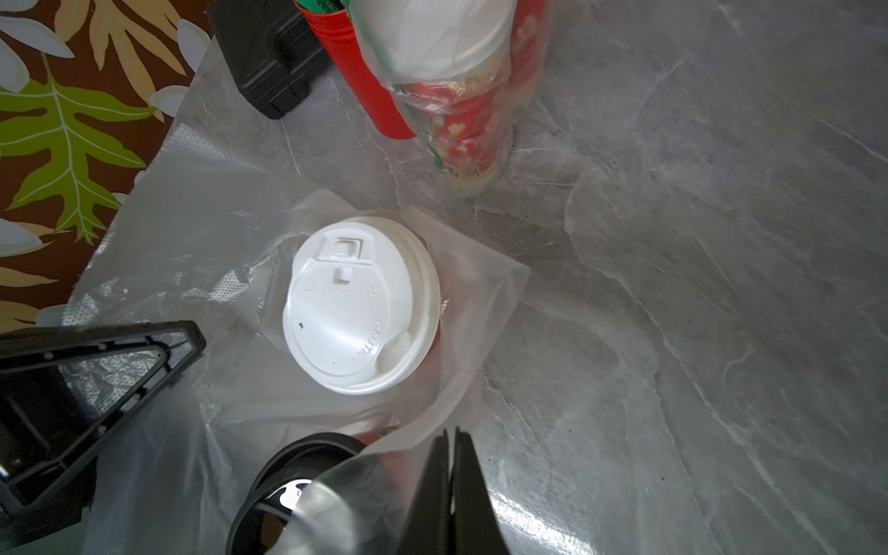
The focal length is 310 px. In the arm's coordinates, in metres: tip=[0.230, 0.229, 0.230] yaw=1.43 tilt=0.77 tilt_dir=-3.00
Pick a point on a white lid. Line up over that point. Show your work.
White lid: at (362, 311)
Where the gripper would land: (502, 396)
Offset right in the image ~ -0.050 m
Offset up in the image ~ 0.048 m
Image right, in the arm's axes = (cos(yaw), sin(yaw)) = (cos(1.43), sin(1.43)) = (0.140, 0.990)
Image up, in the arm's axes = (-sin(yaw), cos(yaw)) = (-0.990, 0.140)
Move = offset right * image right + offset up * image up = -0.050 * (0.140, 0.990) + 0.048 * (-0.990, 0.140) = (-0.055, -0.043) m
Target = tip + move = (0.230, 0.229) + (-0.055, -0.043) = (0.175, 0.186) m
Length of the move = sqrt((-0.055)**2 + (-0.043)**2) = 0.070 m
Lined up to begin with (within 0.02 m)? 0.070 >= 0.02, so no
